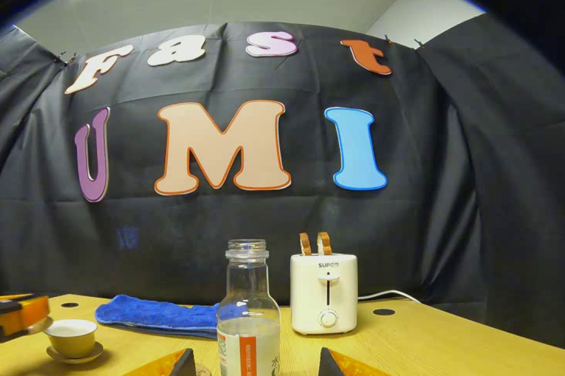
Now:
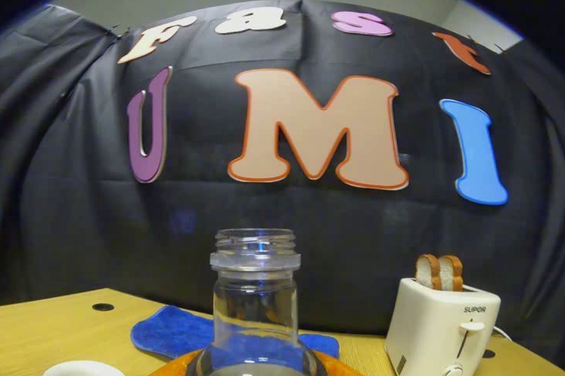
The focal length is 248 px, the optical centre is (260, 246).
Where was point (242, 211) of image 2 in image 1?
[168, 217]
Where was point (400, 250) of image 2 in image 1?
[288, 234]
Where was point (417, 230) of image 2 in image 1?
[301, 217]
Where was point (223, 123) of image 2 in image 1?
[149, 150]
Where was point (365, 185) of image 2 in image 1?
[256, 188]
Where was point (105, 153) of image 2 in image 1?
[63, 178]
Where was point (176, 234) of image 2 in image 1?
[122, 239]
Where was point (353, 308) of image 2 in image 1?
hidden
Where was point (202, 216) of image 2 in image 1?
[139, 223]
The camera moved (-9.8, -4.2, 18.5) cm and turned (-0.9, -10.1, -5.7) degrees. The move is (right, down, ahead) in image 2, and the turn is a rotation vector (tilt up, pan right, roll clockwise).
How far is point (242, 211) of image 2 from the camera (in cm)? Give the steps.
Same point in image 1: (168, 217)
Lens distortion: too large to triangulate
Estimated depth ~ 52.9 cm
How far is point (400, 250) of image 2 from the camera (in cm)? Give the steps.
Same point in image 1: (288, 234)
Lens distortion: too large to triangulate
Estimated depth ~ 46.0 cm
